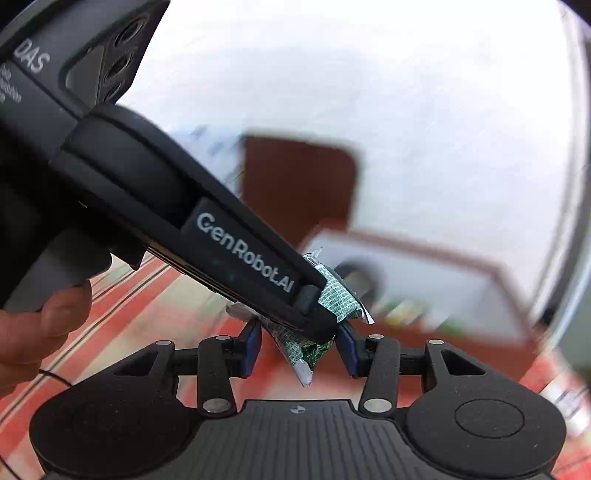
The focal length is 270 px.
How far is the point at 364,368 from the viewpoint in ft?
0.29

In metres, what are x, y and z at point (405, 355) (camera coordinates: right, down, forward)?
(0.036, 0.034, 0.086)

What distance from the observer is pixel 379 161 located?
0.42 metres

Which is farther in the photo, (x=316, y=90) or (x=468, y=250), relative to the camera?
(x=468, y=250)

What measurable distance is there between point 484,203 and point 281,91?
0.43m

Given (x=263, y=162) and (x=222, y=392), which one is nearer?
(x=222, y=392)

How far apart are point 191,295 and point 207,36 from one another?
0.48 meters

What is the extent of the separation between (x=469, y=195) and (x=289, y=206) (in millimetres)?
343

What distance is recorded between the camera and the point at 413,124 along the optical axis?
393 mm

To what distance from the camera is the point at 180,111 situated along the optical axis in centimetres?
42.4

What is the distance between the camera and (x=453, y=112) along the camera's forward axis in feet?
1.25

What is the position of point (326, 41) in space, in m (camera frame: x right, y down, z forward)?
(0.045, -0.376, 0.362)

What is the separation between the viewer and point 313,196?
0.45 metres

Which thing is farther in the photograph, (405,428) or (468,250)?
(468,250)

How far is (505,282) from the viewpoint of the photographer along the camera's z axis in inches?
12.27

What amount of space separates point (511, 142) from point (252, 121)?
1.629 ft

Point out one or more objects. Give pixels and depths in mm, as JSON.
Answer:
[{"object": "box", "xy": [443, 283], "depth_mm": 341}]

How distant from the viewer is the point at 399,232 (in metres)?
0.46
